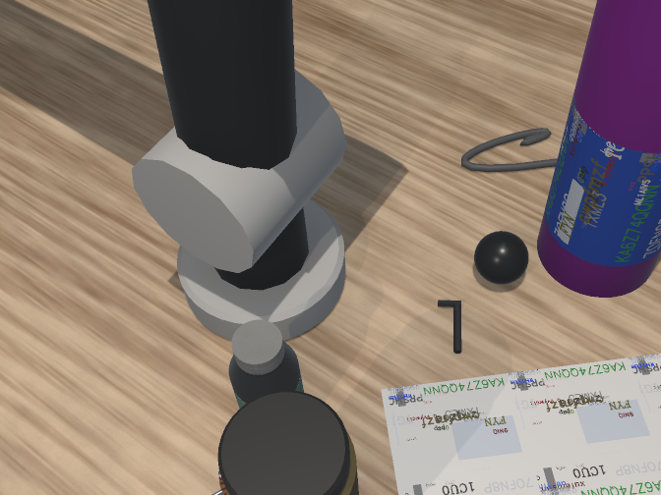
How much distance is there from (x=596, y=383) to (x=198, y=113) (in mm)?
328

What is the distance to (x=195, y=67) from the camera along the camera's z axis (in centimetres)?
40.6

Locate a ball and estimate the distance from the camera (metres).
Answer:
(501, 257), 0.580 metres

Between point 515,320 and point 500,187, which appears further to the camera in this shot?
point 500,187

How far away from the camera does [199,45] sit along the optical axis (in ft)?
1.289

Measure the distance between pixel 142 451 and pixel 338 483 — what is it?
220 mm

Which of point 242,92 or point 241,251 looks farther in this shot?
point 241,251

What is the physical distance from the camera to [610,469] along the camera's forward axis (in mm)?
519

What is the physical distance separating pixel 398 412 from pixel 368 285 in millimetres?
107

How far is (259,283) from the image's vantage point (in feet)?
1.866

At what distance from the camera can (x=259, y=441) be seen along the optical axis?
15.10 inches

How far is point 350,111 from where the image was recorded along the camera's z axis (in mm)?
729

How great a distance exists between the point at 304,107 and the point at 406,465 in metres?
0.241

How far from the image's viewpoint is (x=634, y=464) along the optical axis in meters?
0.521

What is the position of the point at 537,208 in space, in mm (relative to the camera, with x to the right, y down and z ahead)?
(167, -31, 650)

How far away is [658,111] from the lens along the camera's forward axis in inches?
17.62

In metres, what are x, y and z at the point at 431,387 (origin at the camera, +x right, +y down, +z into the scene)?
(0.070, 0.098, 0.561)

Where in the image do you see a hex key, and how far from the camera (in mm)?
(456,321), 586 mm

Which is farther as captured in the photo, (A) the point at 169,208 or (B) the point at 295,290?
(B) the point at 295,290
